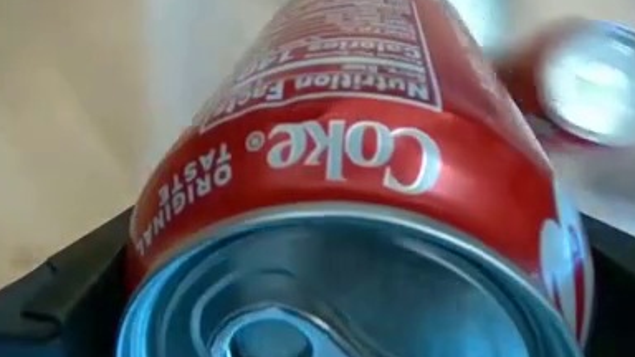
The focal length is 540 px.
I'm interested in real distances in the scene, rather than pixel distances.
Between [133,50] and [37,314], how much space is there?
12.93 inches

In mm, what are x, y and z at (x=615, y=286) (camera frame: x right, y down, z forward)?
(41, 15, 76)

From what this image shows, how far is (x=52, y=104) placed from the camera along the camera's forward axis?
1.169 ft

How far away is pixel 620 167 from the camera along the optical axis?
36.9 cm

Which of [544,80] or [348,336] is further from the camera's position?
[544,80]

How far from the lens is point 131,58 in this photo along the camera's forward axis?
1.172 feet

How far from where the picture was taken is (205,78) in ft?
1.176

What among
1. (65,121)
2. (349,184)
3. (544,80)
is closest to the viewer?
(349,184)

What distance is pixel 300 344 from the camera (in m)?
0.071

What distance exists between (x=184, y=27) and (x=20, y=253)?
190 millimetres

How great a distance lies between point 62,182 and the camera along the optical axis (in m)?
0.358

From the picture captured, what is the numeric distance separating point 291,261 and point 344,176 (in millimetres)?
13

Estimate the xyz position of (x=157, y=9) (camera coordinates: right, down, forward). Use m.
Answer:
(-0.110, -0.117, 0.356)

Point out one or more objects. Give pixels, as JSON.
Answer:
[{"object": "red Coke can", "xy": [348, 232]}]

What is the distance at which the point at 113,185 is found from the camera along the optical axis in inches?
14.15

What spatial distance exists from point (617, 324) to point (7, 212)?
14.90 inches

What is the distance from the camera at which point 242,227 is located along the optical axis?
0.209 ft

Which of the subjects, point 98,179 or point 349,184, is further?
point 98,179
